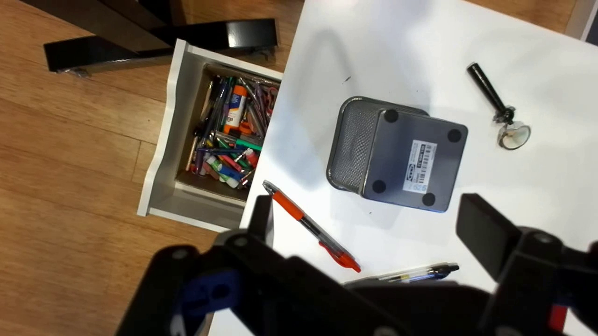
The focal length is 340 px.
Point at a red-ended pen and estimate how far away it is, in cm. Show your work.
Position in the image: (341, 255)
Edges: (265, 180), (357, 272)
Size in the image = sqrt((357 - 265)**2 + (272 - 180)**2) = 130 px
Real size ~ 14.3 cm
Depth = focal length * real size / size in the image = 340 * 14.3 / 130 = 37.4 cm
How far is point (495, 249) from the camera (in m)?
0.13
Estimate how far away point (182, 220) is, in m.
0.66
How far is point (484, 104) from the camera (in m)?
0.35
